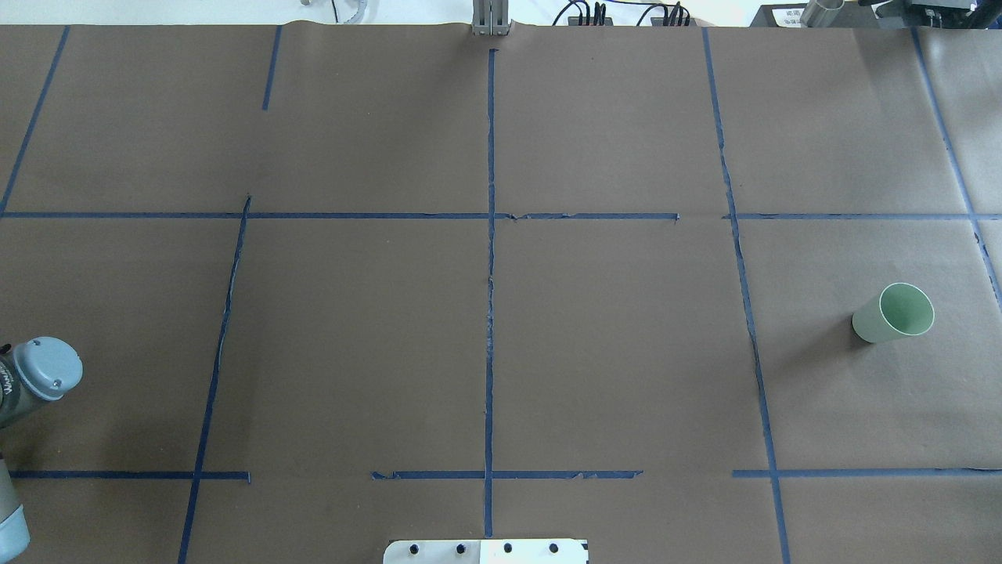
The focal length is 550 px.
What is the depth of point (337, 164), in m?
0.930
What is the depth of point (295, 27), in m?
1.023
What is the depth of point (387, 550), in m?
0.711
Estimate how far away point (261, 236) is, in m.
0.881
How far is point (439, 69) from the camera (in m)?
0.999
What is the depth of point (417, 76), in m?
0.992
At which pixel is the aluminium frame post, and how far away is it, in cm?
(489, 17), 99.2 cm
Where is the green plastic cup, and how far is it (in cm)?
(900, 310), 80.6 cm
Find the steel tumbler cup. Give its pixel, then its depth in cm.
(815, 15), 107.8 cm
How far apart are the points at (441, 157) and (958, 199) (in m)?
0.868
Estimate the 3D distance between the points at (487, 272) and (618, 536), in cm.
41.8
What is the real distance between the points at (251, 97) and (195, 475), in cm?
63.5
